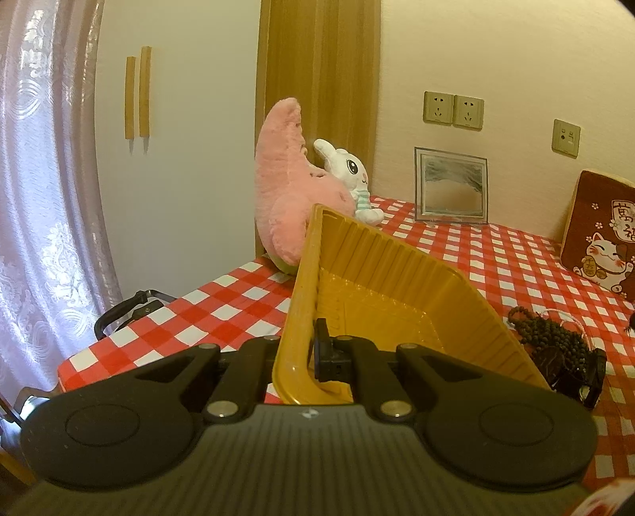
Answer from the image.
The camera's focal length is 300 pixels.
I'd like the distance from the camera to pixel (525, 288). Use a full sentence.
Pixel (525, 288) sits 39.7 cm from the camera.
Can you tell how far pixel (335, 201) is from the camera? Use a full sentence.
Pixel (335, 201) sits 37.9 cm from the camera.
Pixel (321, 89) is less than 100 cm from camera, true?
yes
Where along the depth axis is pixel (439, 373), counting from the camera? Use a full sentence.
The depth of pixel (439, 373) is 7.9 cm.
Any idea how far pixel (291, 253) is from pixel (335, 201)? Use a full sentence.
Between pixel (291, 253) and pixel (335, 201), the distance is 9.7 cm.
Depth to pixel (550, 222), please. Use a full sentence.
The range from the camera to pixel (550, 222) is 61.5 cm.
